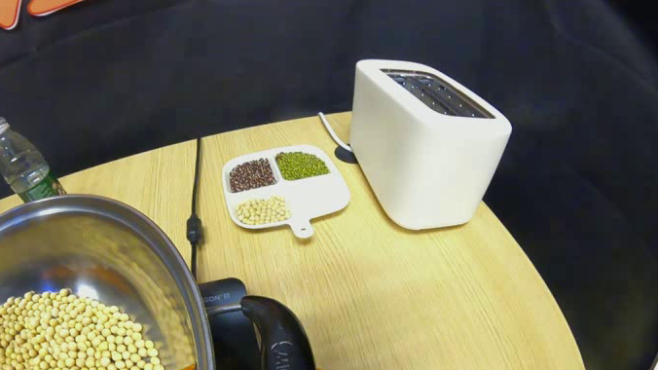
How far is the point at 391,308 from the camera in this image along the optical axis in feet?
0.88

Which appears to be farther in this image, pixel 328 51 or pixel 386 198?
pixel 328 51

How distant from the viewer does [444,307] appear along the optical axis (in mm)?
272

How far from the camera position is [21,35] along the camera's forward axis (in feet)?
0.76

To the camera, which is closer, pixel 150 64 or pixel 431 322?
pixel 431 322

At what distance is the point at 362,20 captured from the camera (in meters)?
0.44

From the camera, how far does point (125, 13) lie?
304mm

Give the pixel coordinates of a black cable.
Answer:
(194,219)

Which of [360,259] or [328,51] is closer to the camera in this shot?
[360,259]

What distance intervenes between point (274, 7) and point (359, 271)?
16.31 inches

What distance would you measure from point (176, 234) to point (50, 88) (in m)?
0.35

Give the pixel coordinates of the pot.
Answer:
(54, 250)

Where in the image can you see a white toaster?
[424,142]

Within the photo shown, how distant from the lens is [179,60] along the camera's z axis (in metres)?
0.39

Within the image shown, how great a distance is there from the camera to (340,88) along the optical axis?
526 millimetres

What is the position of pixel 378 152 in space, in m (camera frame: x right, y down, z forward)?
(0.057, -0.042, 0.349)

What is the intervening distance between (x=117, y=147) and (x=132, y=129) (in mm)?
54

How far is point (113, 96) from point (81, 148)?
0.14 metres

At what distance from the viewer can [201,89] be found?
0.44m

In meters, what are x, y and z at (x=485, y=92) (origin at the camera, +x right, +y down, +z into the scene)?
(0.373, -0.249, 0.624)
